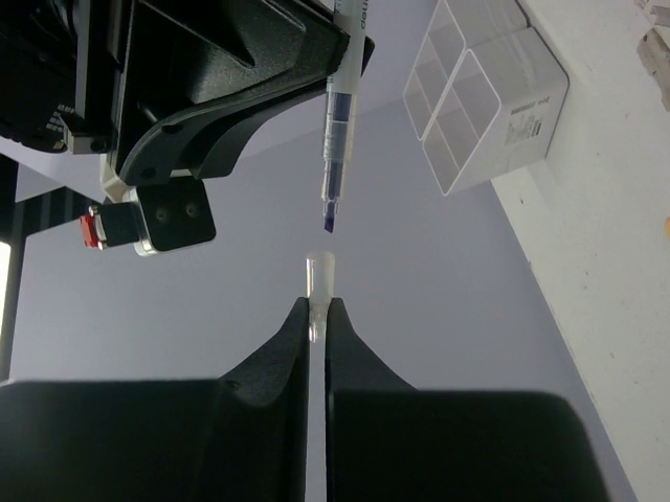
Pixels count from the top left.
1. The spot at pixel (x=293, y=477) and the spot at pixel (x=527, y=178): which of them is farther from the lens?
spot at pixel (x=527, y=178)
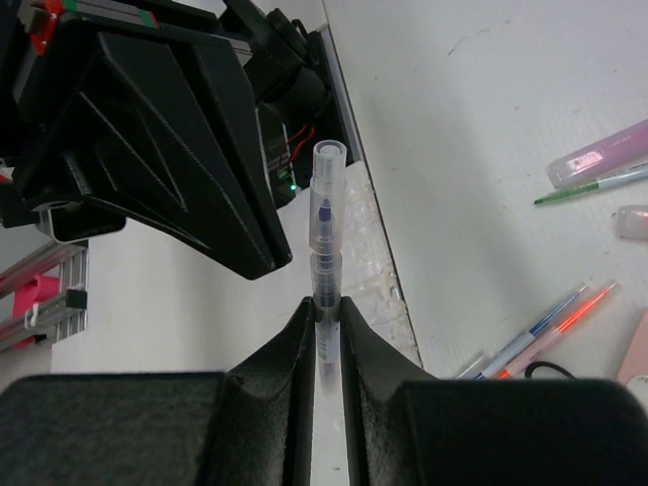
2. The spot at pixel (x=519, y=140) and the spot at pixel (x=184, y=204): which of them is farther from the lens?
spot at pixel (x=519, y=140)
